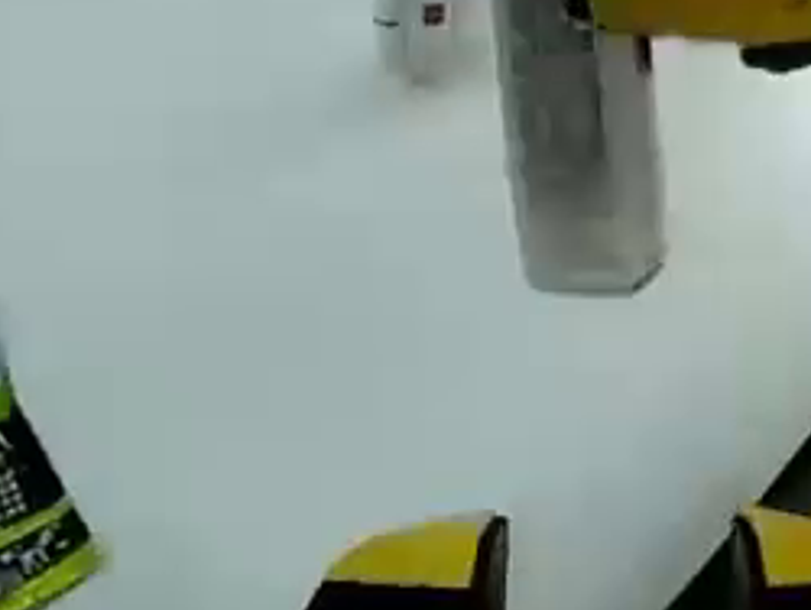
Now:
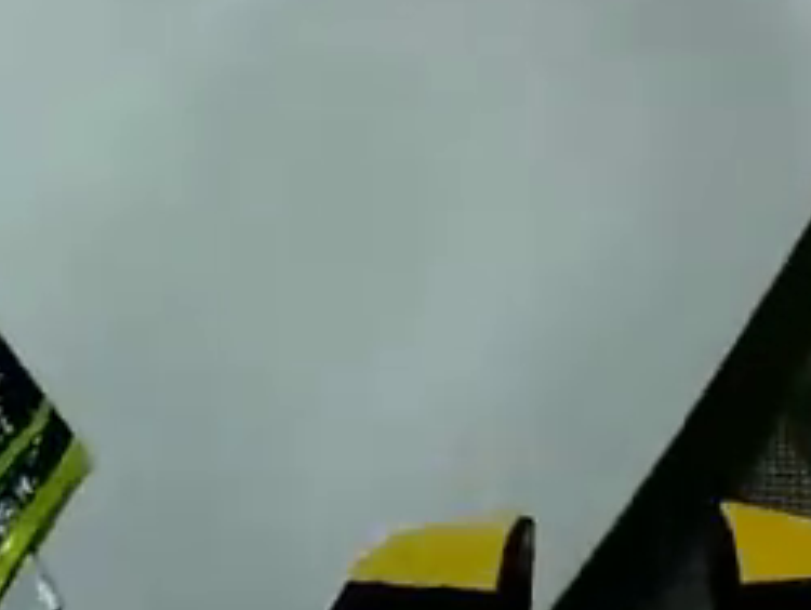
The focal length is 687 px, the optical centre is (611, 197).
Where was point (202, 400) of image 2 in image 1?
[225, 548]
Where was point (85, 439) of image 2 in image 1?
[99, 543]
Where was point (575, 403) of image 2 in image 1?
out of view
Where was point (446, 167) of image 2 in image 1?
[463, 418]
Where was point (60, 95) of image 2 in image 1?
[115, 223]
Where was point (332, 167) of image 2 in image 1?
[367, 390]
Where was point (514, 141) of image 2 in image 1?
[521, 410]
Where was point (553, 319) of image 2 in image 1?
[534, 558]
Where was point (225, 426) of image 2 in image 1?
[243, 575]
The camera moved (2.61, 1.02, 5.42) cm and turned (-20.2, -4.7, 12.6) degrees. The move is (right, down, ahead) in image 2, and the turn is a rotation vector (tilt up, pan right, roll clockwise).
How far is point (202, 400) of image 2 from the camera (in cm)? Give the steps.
Same point in image 1: (225, 548)
Lens distortion: too large to triangulate
Estimated depth ≈ 16.1 cm
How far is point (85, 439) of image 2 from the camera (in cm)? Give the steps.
Same point in image 1: (99, 543)
Lens distortion: too large to triangulate
Estimated depth ≈ 15.0 cm
